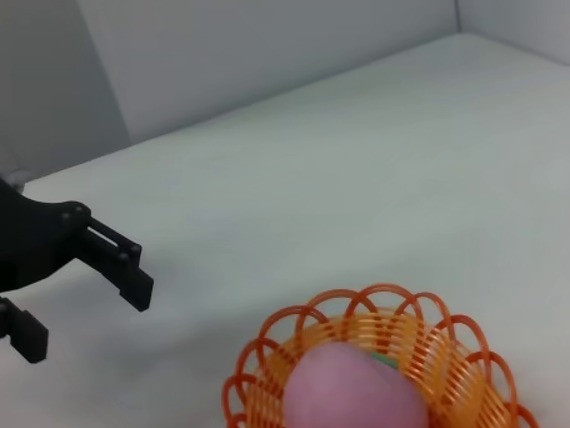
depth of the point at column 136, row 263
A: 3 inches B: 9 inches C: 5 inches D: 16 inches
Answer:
D
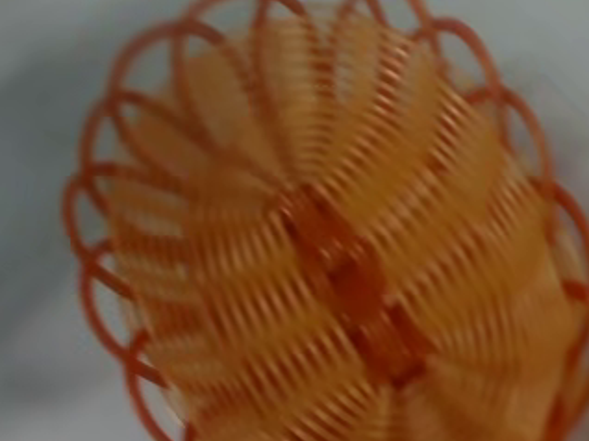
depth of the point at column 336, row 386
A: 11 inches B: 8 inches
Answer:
A
